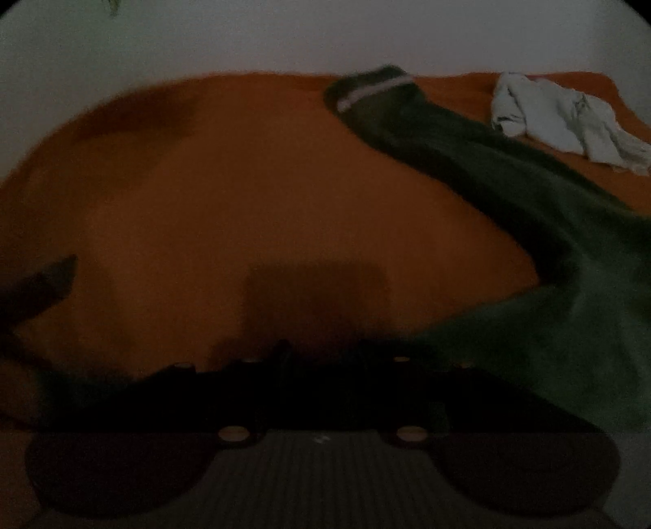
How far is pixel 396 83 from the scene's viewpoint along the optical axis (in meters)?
0.35

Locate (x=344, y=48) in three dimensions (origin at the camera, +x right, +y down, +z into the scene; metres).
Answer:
(0.029, -0.457, 0.472)

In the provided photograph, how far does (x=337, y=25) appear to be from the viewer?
437 millimetres

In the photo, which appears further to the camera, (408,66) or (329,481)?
(408,66)

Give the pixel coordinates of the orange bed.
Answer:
(244,183)

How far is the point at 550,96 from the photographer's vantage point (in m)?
0.34

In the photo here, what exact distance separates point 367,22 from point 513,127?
37.4 cm

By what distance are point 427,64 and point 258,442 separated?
27.41 inches

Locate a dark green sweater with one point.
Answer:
(509, 195)

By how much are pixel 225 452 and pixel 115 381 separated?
0.13 metres

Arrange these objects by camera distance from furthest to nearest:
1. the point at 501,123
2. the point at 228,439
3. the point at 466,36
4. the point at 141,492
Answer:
the point at 466,36 → the point at 501,123 → the point at 228,439 → the point at 141,492

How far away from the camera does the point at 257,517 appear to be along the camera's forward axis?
3.8 centimetres

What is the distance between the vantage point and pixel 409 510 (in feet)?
0.13

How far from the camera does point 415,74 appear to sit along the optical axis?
516 millimetres

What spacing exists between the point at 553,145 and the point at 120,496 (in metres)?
0.46

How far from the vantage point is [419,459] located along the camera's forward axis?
0.05 meters

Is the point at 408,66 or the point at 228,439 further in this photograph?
the point at 408,66

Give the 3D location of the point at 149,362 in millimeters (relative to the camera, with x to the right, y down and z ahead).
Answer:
(-101, 46, 144)

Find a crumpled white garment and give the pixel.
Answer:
[570, 122]

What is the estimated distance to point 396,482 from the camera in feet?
0.15
